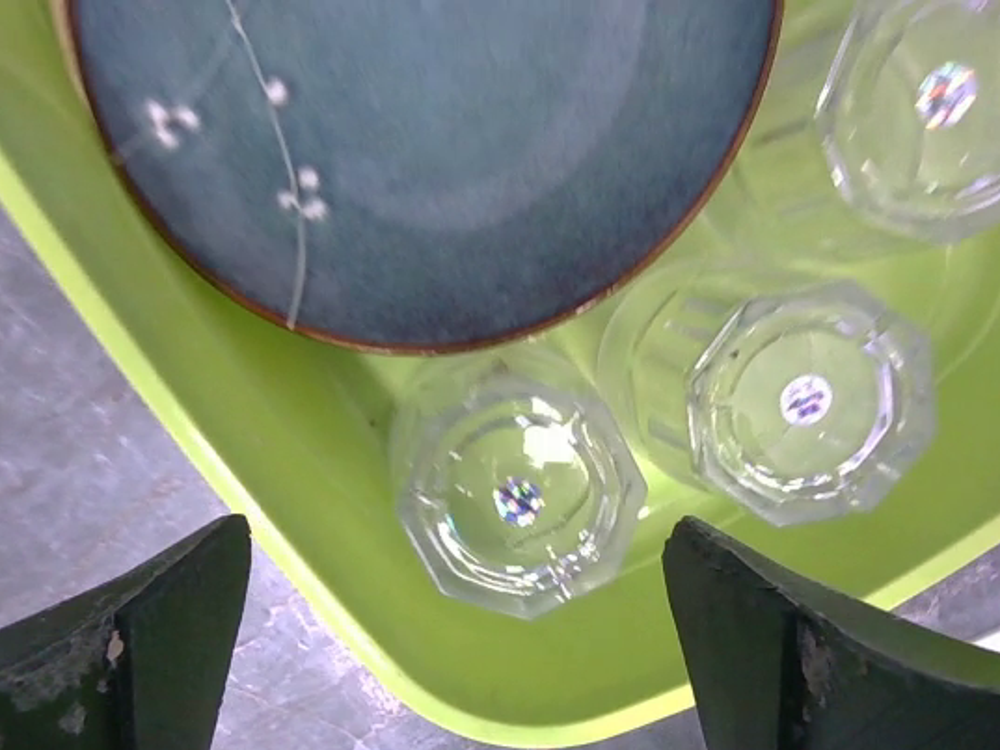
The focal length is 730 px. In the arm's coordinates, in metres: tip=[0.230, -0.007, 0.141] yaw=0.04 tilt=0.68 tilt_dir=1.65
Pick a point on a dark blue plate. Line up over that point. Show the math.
Dark blue plate: at (401, 175)
Where the gripper would land: (460, 484)
Gap right in the image ≈ -0.020 m
Gap up in the image ≈ 0.087 m
Image right, in the arm's axes = (cos(yaw), sin(yaw)) = (cos(0.04), sin(0.04)) = (0.999, 0.040)
Image up, in the arm's axes = (-sin(yaw), cos(yaw)) = (-0.040, 0.999)
Move = gap right · image right + gap up · image up = -0.020 · (0.999, 0.040) + 0.087 · (-0.040, 0.999) = (-0.023, 0.086) m
Target = tip + move = (0.230, -0.007) + (-0.023, 0.086) = (0.207, 0.079) m
Distance to move = √((-0.023)² + 0.086²) = 0.089 m
Lined up before moving (within 0.02 m)? 0.089 ≥ 0.02, so no
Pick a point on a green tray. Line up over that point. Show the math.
Green tray: at (276, 414)
Where the gripper would land: (460, 484)
Gap right in the image ≈ -0.060 m
Gap up in the image ≈ 0.011 m
Image right, in the arm's axes = (cos(yaw), sin(yaw)) = (cos(0.04), sin(0.04)) = (0.999, 0.040)
Image up, in the arm's axes = (-sin(yaw), cos(yaw)) = (-0.040, 0.999)
Move = gap right · image right + gap up · image up = -0.060 · (0.999, 0.040) + 0.011 · (-0.040, 0.999) = (-0.060, 0.009) m
Target = tip + move = (0.230, -0.007) + (-0.060, 0.009) = (0.170, 0.002) m
Distance to move = √((-0.060)² + 0.009²) = 0.061 m
Lined up before moving (within 0.02 m)? 0.061 ≥ 0.02, so no
